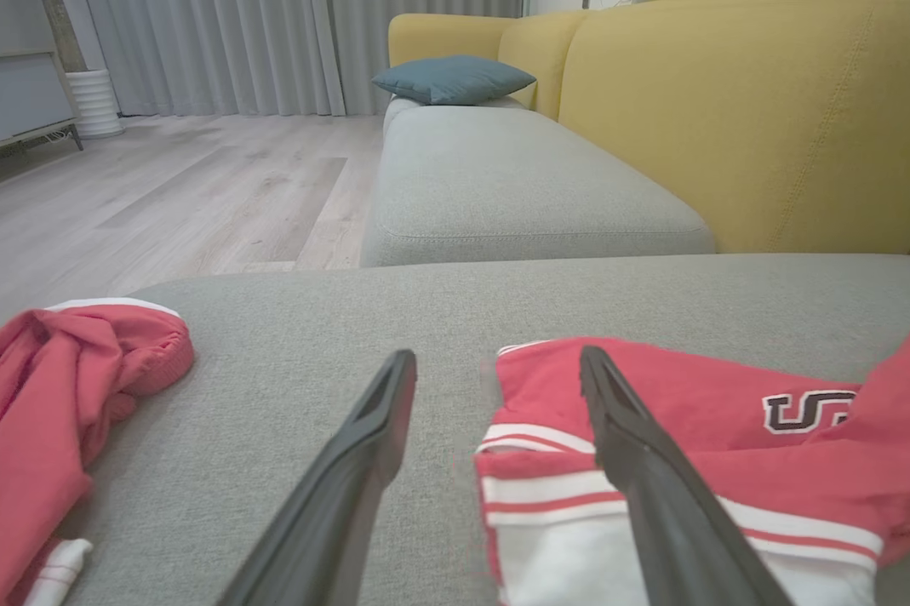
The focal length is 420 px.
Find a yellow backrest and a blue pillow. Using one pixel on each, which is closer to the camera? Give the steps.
Yellow backrest: at (796, 109), depth ≈ 56.0 cm
Blue pillow: at (459, 79), depth ≈ 150.4 cm
Comparison: 56.0 < 150.4
Closer: yellow backrest
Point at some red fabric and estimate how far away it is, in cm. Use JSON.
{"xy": [901, 473], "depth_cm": 18.6}
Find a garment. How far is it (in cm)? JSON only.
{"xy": [845, 466], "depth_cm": 19.2}
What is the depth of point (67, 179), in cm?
175.3
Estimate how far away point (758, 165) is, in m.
0.627
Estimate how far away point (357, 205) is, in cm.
160.9
